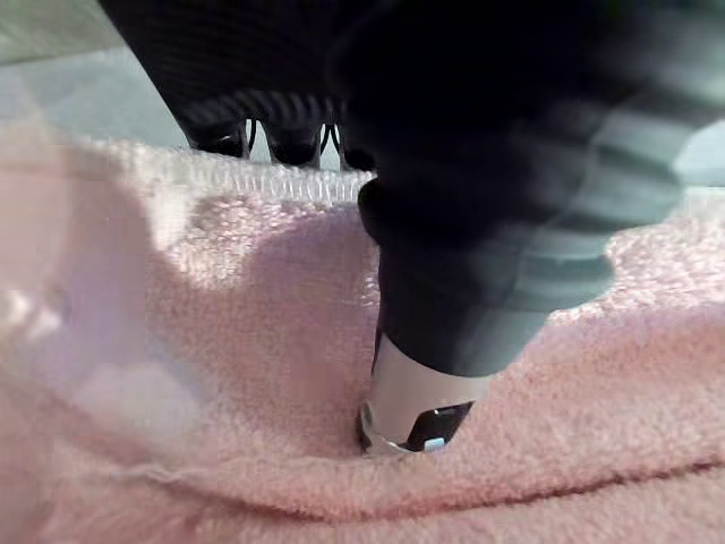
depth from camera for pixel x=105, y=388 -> 12.5 centimeters.
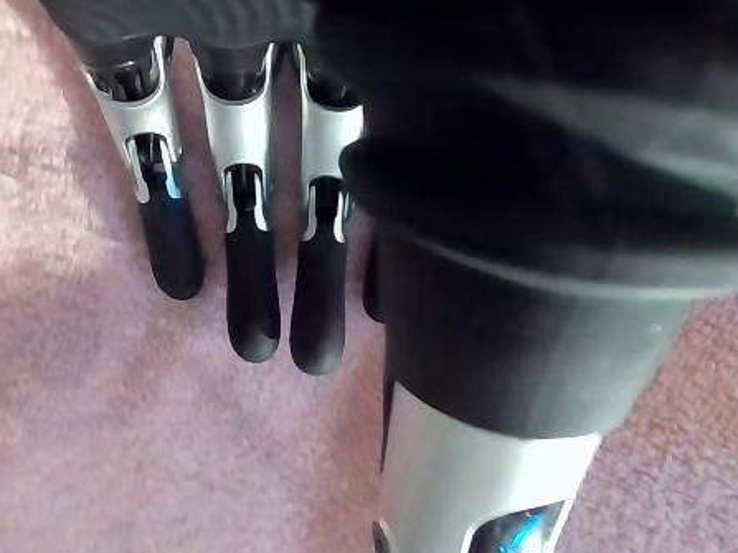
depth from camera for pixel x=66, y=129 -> 14.0 centimeters.
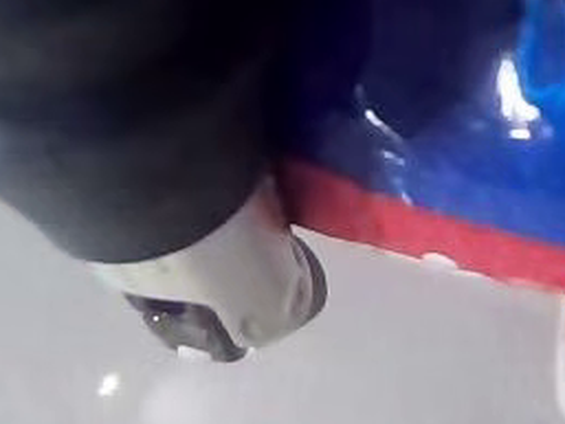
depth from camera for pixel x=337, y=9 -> 7.6 centimeters.
